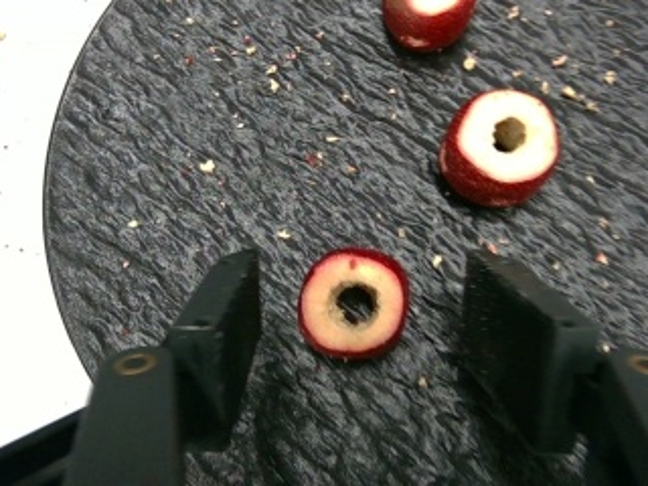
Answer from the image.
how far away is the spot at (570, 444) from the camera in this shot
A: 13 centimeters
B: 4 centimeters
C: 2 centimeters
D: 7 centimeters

D

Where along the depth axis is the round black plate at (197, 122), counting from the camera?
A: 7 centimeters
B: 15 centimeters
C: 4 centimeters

B

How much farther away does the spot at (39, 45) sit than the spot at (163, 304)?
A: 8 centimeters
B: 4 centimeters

B

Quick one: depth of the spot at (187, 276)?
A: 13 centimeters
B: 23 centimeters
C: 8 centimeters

A

